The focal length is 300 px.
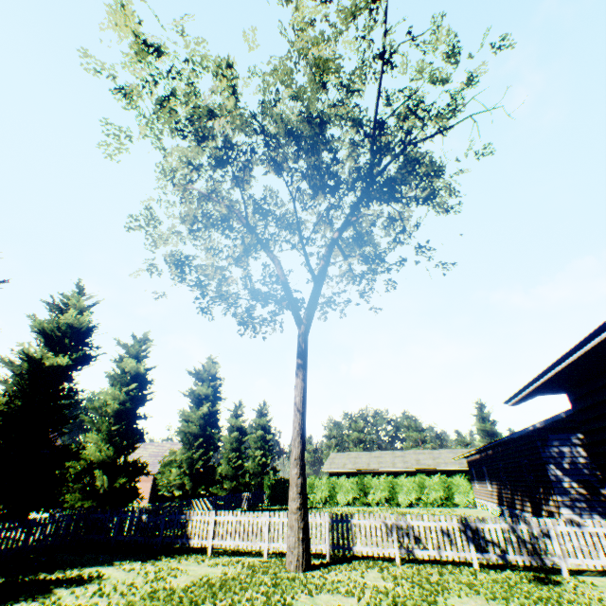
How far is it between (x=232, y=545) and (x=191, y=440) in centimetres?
1791

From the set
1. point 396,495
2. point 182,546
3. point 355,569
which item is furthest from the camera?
point 396,495

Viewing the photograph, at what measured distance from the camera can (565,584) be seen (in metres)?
8.38

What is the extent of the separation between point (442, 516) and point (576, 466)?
7.44 m

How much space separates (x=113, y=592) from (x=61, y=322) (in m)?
12.6

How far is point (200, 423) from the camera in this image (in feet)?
91.5

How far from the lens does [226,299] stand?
14.3 metres

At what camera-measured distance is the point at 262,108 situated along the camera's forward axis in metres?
12.6

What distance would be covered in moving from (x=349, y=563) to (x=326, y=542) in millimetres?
1096

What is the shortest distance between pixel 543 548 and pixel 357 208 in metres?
14.5

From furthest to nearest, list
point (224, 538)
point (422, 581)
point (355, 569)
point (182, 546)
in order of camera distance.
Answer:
point (182, 546), point (224, 538), point (355, 569), point (422, 581)

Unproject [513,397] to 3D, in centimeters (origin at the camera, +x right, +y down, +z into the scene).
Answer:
(548, 245, 788)

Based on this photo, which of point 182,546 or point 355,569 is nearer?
point 355,569

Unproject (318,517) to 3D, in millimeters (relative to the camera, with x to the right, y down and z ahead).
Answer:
(609, 8356, 11805)

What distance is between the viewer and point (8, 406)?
1377 centimetres

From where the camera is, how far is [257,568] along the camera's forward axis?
32.1 ft

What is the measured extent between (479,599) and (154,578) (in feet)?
29.8

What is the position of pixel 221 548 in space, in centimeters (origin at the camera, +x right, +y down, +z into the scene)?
(-368, 1104, 1361)

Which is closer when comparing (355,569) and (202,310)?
(355,569)

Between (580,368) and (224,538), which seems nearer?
(580,368)

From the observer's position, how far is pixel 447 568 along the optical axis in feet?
32.4

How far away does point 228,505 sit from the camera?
27.4 metres

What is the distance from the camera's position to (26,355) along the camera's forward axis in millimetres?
14266
